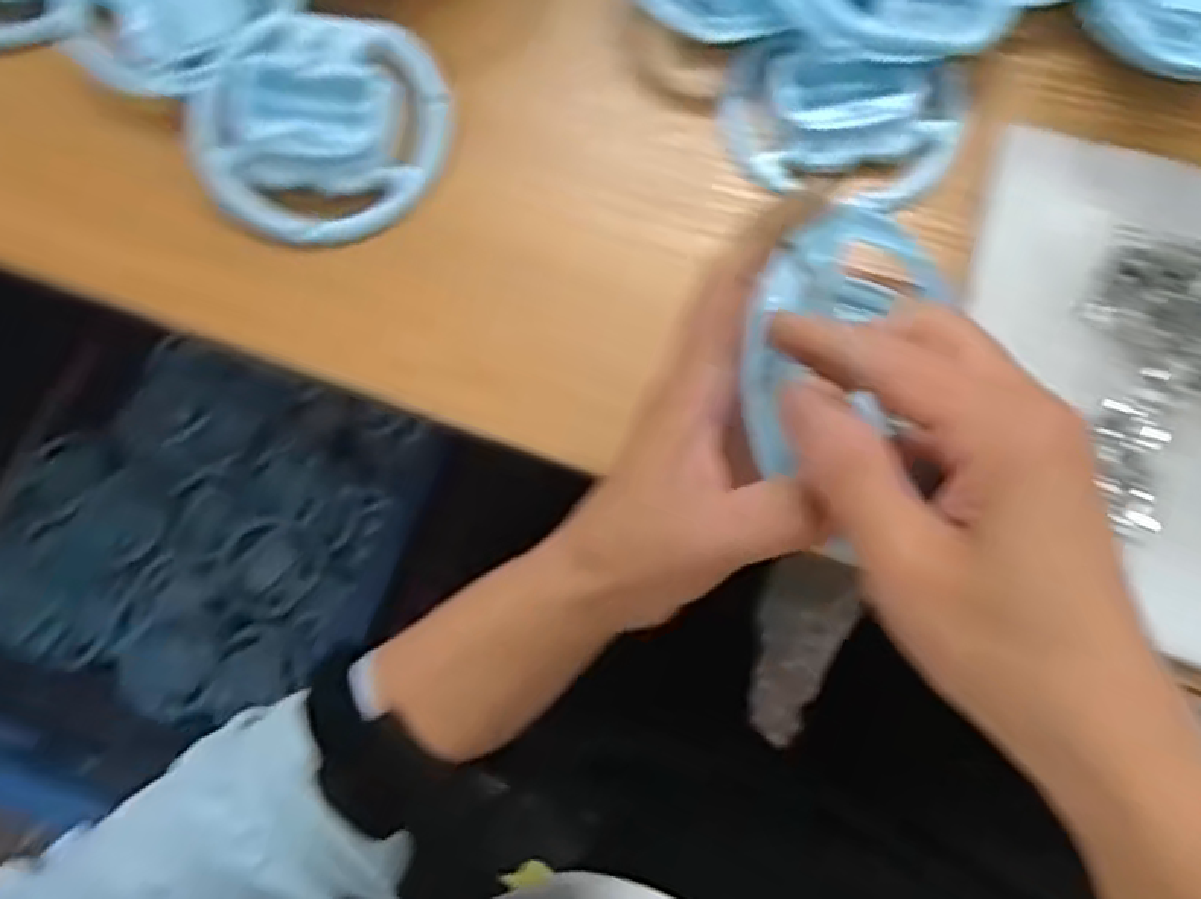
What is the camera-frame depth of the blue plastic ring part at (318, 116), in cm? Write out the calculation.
Opposite edges: (185, 130), (452, 130)
Real size across the line of sight ~ 11.6 cm
Apparent size = 452 - 185 = 267 px
Focal length ~ 980 px
Distance from the camera = focal length * real size / apparent size = 980 * 11.6 / 267 = 42.6 cm
